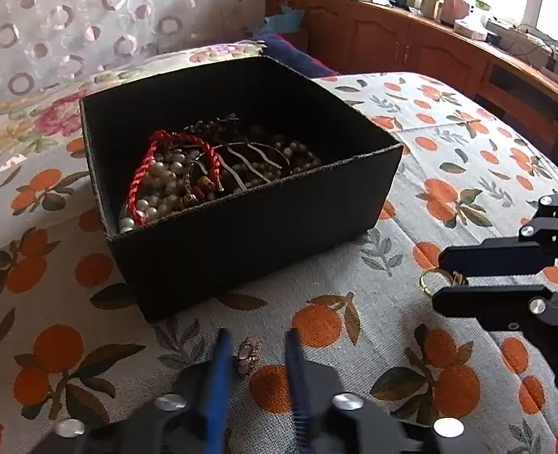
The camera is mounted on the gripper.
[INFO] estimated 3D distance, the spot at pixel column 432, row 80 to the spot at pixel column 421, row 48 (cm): 107.7
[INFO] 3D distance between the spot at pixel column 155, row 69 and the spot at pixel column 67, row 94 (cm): 33.2
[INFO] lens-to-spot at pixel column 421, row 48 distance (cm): 119.5
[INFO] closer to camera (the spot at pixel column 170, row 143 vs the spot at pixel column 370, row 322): spot at pixel column 370, row 322
